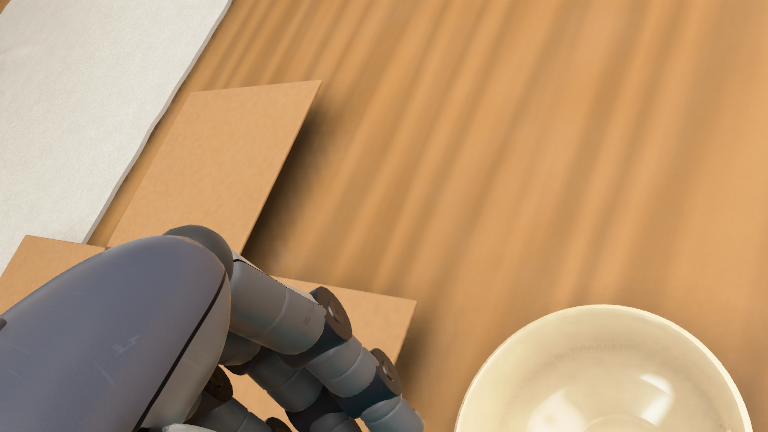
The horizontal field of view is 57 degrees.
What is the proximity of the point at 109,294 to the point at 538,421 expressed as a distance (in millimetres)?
233

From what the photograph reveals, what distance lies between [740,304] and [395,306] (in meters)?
0.157

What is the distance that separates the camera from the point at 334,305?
180mm

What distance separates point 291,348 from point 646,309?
0.662ft

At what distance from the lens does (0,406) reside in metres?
0.083

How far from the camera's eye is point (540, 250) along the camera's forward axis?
0.360 m

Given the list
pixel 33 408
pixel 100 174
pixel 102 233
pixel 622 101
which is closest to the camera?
pixel 33 408

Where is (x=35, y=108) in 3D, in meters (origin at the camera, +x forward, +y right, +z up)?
(0.871, -0.430, 0.133)

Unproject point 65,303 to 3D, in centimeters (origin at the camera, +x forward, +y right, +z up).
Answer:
(10.5, -4.7, -1.3)

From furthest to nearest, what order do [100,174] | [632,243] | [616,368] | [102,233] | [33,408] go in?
[100,174]
[102,233]
[632,243]
[616,368]
[33,408]

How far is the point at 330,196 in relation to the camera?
1.559ft

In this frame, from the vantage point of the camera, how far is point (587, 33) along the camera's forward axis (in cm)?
41.8

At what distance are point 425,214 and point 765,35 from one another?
19.9 centimetres

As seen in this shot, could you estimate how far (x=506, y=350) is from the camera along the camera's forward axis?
291 millimetres

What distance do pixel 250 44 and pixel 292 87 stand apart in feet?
0.513

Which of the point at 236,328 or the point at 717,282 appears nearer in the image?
the point at 236,328

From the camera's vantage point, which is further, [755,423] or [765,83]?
[765,83]

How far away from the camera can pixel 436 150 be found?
44.0cm

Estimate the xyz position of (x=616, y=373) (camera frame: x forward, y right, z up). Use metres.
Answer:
(0.292, 0.096, -0.065)

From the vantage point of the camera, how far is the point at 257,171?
0.487 metres

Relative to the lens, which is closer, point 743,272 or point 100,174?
point 743,272

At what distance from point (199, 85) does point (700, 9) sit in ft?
1.464

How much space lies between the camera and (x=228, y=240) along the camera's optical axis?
46.6 centimetres
